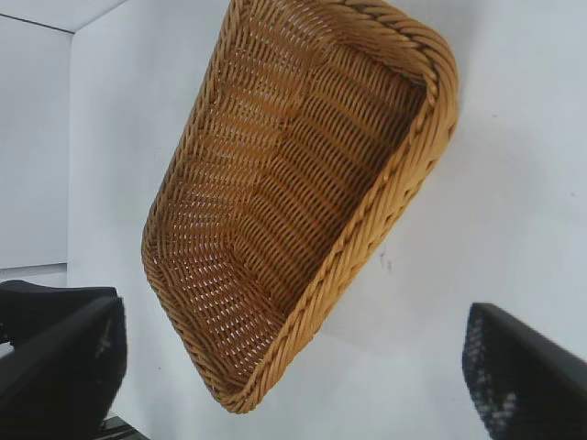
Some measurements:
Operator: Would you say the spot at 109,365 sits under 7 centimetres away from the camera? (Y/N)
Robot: N
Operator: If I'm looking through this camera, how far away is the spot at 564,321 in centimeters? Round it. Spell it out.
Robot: Twenty-six centimetres
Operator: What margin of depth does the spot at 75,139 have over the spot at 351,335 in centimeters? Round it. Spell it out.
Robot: Thirty-three centimetres
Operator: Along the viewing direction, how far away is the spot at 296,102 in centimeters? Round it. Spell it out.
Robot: Thirty-nine centimetres
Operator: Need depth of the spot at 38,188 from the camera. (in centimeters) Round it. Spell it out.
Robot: Seventy centimetres
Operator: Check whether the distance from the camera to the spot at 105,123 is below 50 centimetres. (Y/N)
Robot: N
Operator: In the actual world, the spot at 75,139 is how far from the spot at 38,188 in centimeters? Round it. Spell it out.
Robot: Ten centimetres
